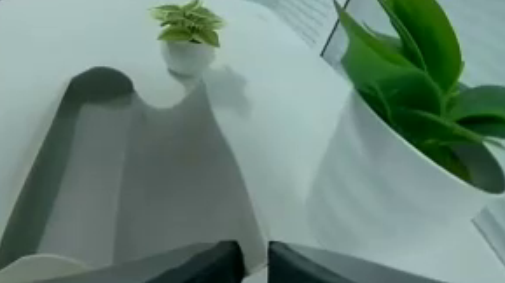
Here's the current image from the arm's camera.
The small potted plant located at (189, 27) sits 246 millimeters from the camera.
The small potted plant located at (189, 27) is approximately 56 millimeters in width.
